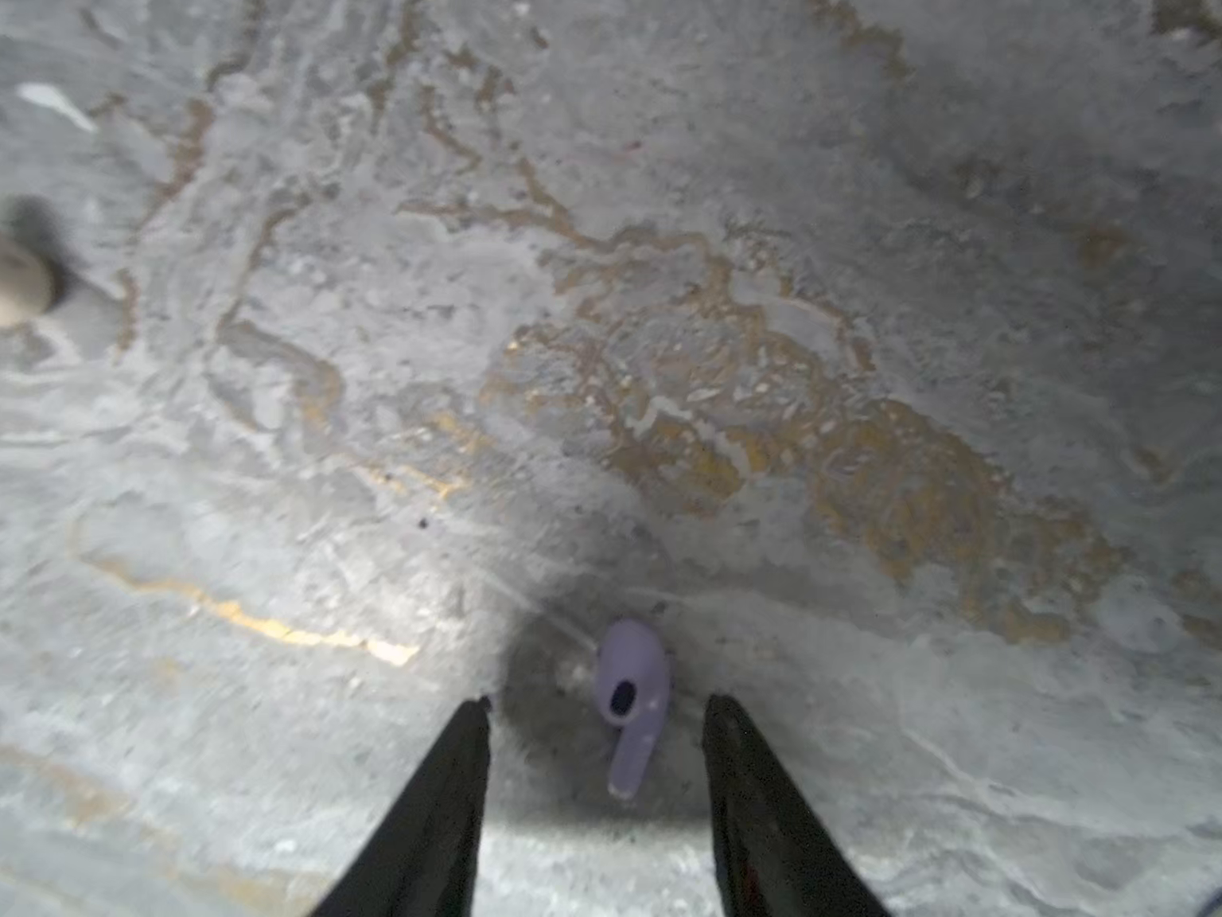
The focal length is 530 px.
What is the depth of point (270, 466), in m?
0.102
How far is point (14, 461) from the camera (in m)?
0.103
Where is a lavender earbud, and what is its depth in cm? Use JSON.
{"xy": [633, 686], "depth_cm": 9.7}
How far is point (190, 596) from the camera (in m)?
0.104
